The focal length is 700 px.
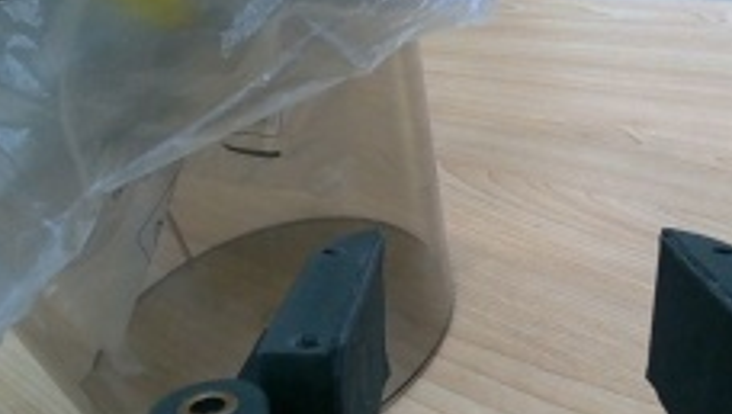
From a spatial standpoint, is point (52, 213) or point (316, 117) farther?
point (316, 117)

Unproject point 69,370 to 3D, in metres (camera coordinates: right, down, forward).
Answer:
(-0.081, 0.045, 0.202)

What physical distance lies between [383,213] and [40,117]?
0.088 m

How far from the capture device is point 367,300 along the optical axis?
3.52 inches

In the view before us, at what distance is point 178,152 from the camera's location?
0.496ft

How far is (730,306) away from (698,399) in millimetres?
15

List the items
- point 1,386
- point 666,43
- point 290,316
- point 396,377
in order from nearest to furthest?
1. point 290,316
2. point 396,377
3. point 1,386
4. point 666,43

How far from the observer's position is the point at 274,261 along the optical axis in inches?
7.31

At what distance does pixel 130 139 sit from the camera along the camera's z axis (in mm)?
151

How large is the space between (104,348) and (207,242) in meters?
0.042

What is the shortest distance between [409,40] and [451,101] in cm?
26.2

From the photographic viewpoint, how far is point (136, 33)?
144 millimetres

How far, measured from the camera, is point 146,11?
0.468 feet

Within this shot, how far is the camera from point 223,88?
0.496ft

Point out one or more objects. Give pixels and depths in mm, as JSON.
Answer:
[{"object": "thin plastic bag", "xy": [8, 104], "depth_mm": 146}]

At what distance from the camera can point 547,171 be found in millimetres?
324

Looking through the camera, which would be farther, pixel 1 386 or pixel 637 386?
pixel 1 386

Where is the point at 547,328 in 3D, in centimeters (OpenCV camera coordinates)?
(6.3, 4.2, 23.4)
